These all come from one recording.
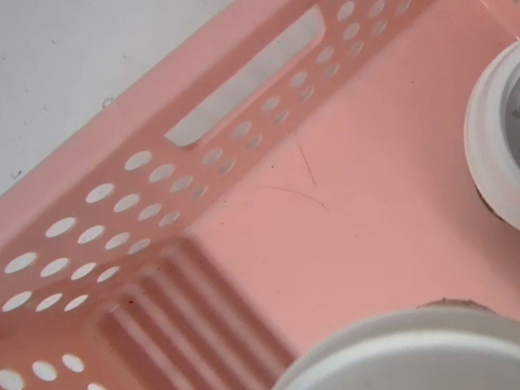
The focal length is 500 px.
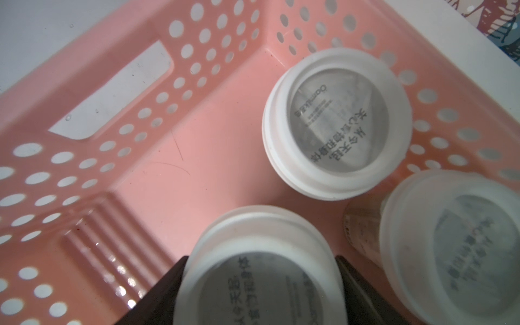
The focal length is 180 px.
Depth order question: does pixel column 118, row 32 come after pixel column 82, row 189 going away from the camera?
No.
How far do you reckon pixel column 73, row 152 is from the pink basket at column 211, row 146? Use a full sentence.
A straight line from pixel column 73, row 152 to the pink basket at column 211, row 146 would be 8.3 cm long.
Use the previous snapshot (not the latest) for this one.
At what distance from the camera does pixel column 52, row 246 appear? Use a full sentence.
The z-distance from the camera to pixel column 52, row 246 is 19.9 cm.
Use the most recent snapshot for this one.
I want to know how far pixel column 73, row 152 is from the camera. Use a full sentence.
The scene depth at pixel column 73, row 152 is 10.1 cm.
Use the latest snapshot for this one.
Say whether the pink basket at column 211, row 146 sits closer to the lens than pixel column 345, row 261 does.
No.
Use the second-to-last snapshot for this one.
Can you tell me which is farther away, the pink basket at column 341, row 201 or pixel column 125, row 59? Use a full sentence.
Between the pink basket at column 341, row 201 and pixel column 125, row 59, the one lying at greater depth is pixel column 125, row 59.
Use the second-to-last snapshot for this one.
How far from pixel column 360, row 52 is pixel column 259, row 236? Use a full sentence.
The estimated distance from pixel column 360, row 52 to pixel column 259, row 236 is 9.2 cm.
